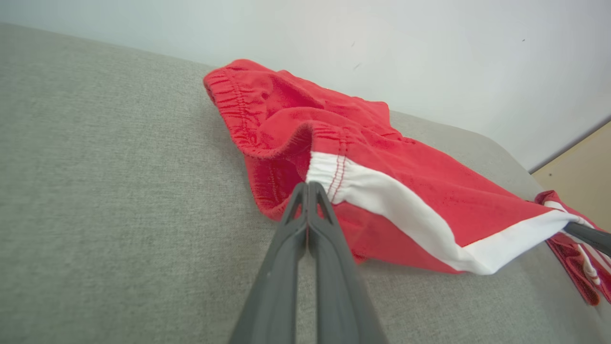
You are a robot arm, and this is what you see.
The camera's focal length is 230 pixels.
Input: am i right that the surface at [179, 270] is further from camera than the surface at [551, 216]
Output: No.
Input: am i right that the surface at [187, 88] is further from camera than the surface at [183, 251]
Output: Yes.
Input: am i right that the surface at [528, 148] is further from camera than the surface at [494, 247]
Output: Yes.
Input: What's the depth of the surface at [525, 26] in this frame in millimeters?
Output: 489 millimetres.
Input: what is distance between the surface at [494, 247] and the surface at [551, 216]
Report lengths in millimeters.
Output: 70 millimetres.
